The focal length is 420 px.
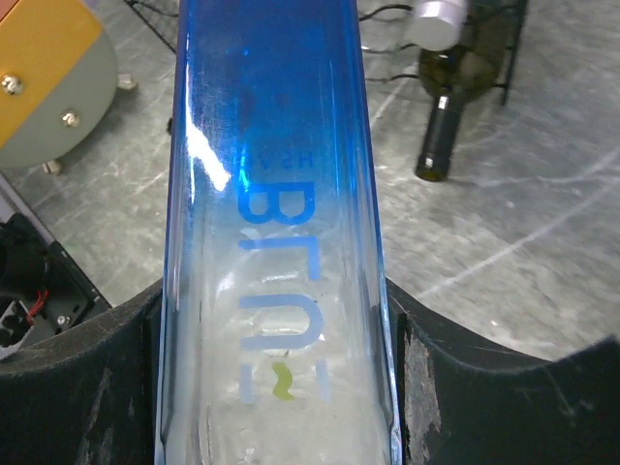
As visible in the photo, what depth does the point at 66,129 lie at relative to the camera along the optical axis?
519mm

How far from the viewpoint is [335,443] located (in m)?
0.096

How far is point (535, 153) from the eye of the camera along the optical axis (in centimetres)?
39.1

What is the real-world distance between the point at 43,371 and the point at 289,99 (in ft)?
0.302

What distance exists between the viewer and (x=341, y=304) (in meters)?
0.106

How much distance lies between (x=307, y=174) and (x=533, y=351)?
32.1 cm

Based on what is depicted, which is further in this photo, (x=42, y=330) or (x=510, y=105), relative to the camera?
(x=42, y=330)

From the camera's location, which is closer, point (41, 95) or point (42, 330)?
point (41, 95)

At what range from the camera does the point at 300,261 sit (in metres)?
0.109

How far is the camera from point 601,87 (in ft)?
1.272

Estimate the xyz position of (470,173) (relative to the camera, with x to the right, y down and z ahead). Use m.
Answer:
(0.153, -0.056, 0.404)

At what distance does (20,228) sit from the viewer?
557 mm

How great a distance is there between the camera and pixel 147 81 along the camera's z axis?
567mm

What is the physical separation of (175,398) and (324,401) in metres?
0.035

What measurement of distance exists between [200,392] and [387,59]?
0.442 m

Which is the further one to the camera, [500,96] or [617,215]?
[500,96]

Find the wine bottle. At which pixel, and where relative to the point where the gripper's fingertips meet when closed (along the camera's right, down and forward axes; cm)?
[275, 194], offset (0.0, -2.8, -3.5)

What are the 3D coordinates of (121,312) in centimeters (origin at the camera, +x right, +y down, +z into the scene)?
(-4.7, 2.0, 10.3)
